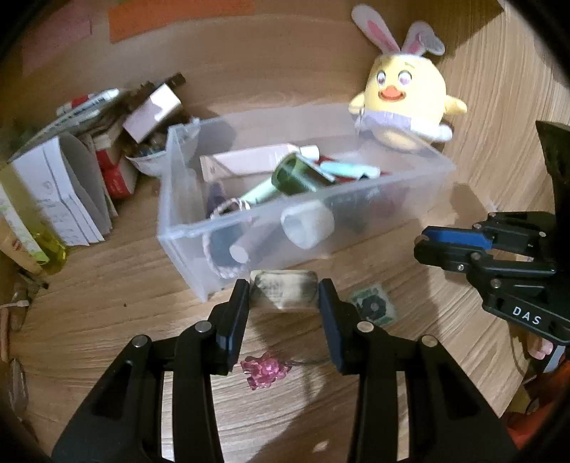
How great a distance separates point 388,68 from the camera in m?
0.245

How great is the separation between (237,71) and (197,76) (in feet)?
0.196

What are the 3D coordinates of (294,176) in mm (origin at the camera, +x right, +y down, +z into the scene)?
(8, -46, 184)

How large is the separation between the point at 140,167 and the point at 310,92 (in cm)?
29.2

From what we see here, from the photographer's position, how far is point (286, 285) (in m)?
0.124

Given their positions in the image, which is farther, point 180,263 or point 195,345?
point 180,263

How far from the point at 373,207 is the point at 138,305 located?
20.6 centimetres

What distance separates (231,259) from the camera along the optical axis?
133mm

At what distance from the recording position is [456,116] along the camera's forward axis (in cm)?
26.4

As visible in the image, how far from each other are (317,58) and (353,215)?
0.301 metres

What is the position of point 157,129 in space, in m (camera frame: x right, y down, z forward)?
(-0.156, -0.124, 0.213)

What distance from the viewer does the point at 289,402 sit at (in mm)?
107

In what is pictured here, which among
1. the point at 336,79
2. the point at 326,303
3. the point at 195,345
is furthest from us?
the point at 336,79

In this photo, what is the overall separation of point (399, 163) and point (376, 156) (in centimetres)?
4.4

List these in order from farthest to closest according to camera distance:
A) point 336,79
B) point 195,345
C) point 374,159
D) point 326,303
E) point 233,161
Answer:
point 336,79 → point 374,159 → point 233,161 → point 326,303 → point 195,345

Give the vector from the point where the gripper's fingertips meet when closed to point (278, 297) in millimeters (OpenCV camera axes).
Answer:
(-4, 3, -11)

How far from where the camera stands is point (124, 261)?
17.2 centimetres

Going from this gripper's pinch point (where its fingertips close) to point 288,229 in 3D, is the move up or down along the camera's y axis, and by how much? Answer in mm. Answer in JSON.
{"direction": "up", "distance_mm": 36}

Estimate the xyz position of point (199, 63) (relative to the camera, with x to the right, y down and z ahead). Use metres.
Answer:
(-0.121, -0.236, 0.225)

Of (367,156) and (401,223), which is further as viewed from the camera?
(367,156)

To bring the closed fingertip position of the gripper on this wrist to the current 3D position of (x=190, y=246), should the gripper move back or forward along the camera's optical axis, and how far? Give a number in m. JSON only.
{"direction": "back", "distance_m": 0.024}

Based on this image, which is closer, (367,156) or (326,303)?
(326,303)

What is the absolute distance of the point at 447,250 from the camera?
0.117 metres

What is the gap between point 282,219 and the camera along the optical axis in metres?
0.123

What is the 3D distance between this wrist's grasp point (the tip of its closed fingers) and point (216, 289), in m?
0.059

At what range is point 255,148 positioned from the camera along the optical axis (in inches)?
9.52

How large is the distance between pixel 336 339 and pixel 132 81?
14.34 inches
